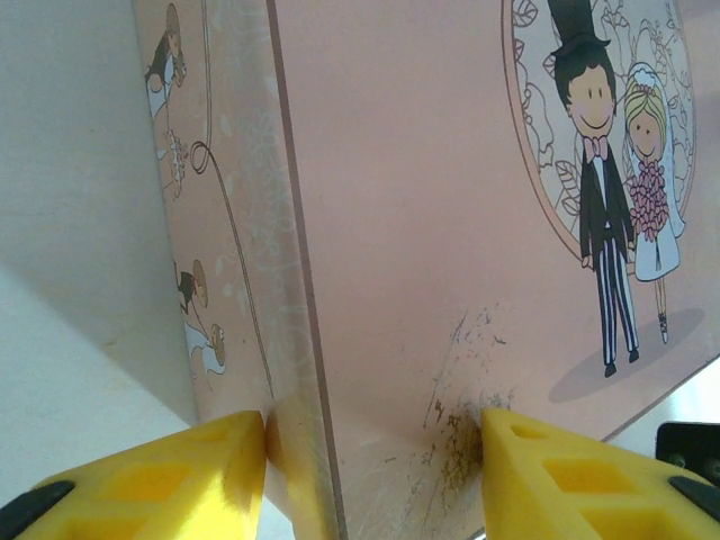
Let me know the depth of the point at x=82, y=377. About 12.3 centimeters
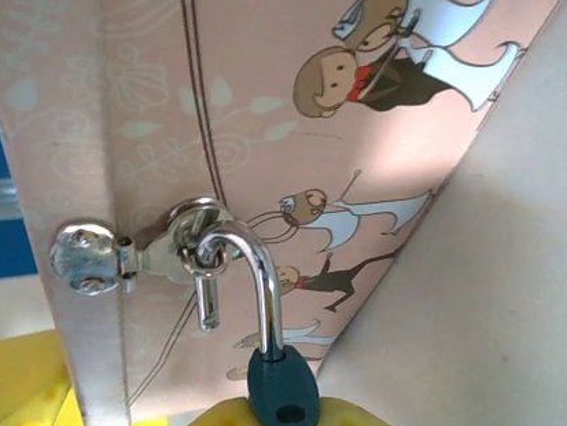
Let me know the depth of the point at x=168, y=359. About 13.9 centimeters
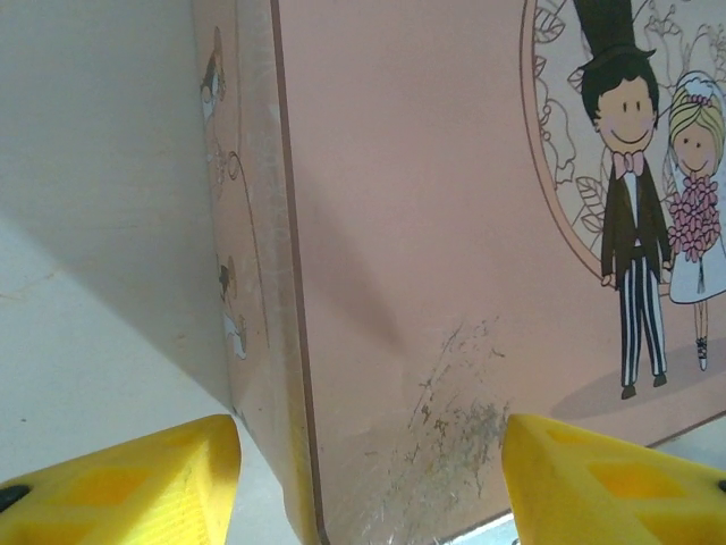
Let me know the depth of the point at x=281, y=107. About 7.7 centimeters
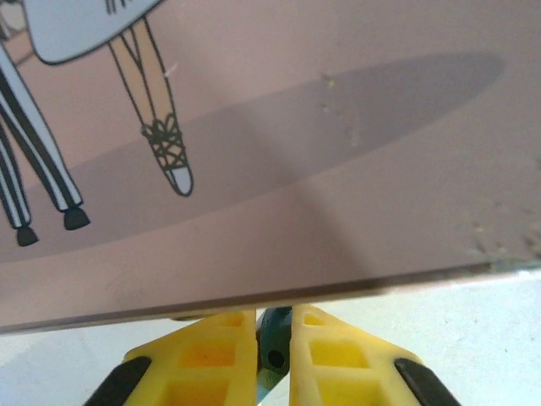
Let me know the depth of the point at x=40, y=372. About 24.5 centimeters
